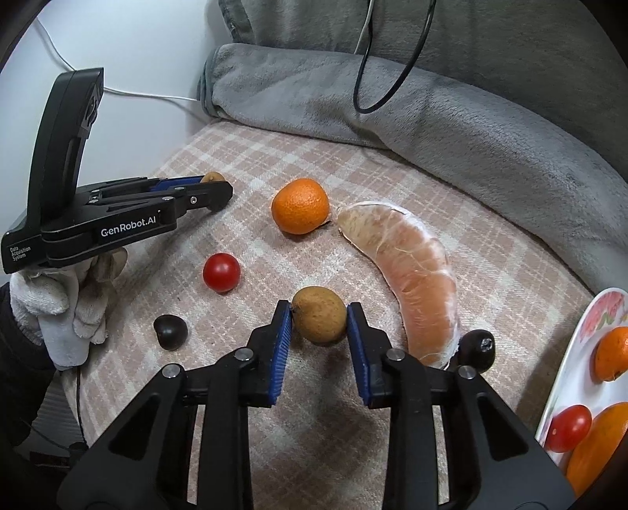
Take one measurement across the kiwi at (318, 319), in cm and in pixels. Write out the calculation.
True size ≈ 2.9 cm
Endpoints: (318, 286), (318, 344)
Size in the image = 344 - 286 = 58 px
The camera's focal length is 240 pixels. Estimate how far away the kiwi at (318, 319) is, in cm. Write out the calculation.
Depth = focal length × true size / size in the image = 240 × 2.9 / 58 = 12.0 cm
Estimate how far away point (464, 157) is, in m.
0.14
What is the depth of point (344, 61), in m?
0.17
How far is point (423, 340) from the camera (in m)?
0.11
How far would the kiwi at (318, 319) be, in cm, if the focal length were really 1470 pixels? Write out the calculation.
Depth = focal length × true size / size in the image = 1470 × 2.9 / 58 = 73.5 cm
